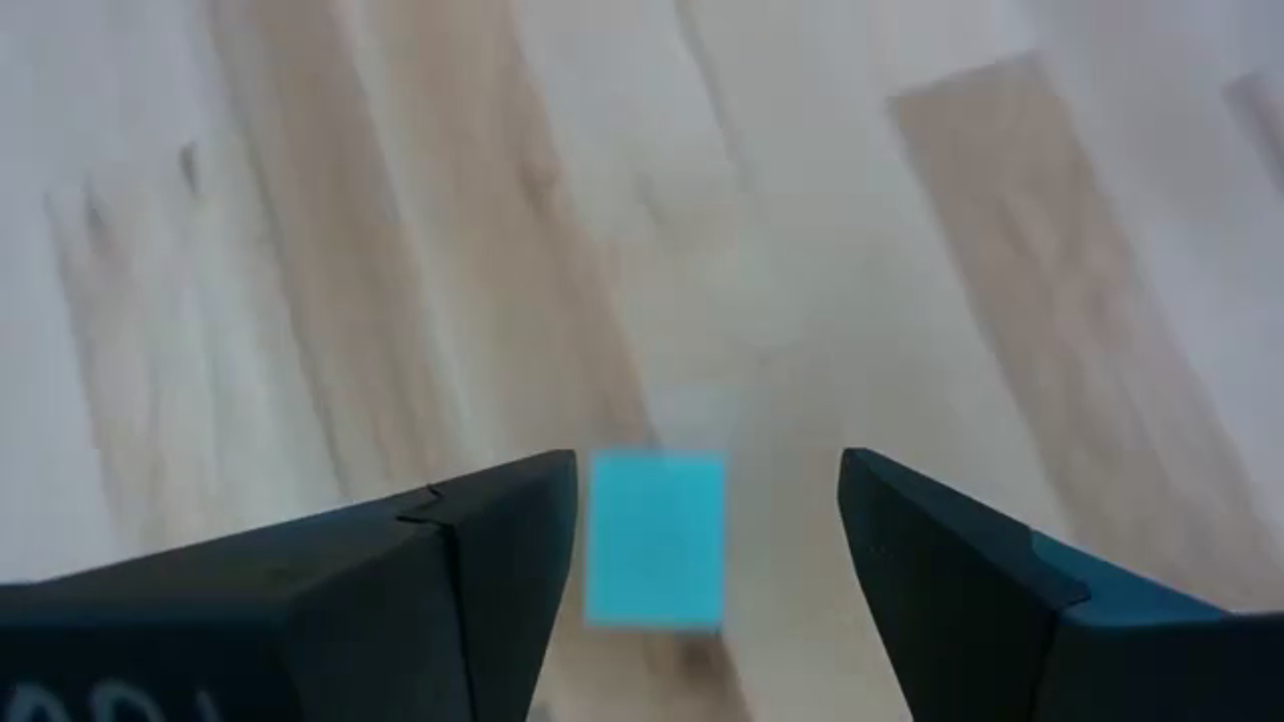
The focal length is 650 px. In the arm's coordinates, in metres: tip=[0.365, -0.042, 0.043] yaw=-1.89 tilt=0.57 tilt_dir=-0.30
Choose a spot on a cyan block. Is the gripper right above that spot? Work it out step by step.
Cyan block: at (657, 518)
Where the gripper would land: (696, 488)
Offset right in the image ≈ -0.009 m
Offset up in the image ≈ -0.007 m
Image right, in the arm's axes = (cos(yaw), sin(yaw)) = (cos(-1.89), sin(-1.89)) = (-0.314, -0.949)
Image up, in the arm's axes = (-sin(yaw), cos(yaw)) = (0.949, -0.314)
Move = offset right × image right + offset up × image up = -0.009 × (-0.314, -0.949) + (-0.007) × (0.949, -0.314) = (-0.004, 0.011) m
Goal = tip + move = (0.365, -0.042) + (-0.004, 0.011) = (0.361, -0.031) m
Length of the move = √((-0.004)² + 0.011²) = 0.012 m
Lined up (within 0.02 m)? 0.012 < 0.02, so yes
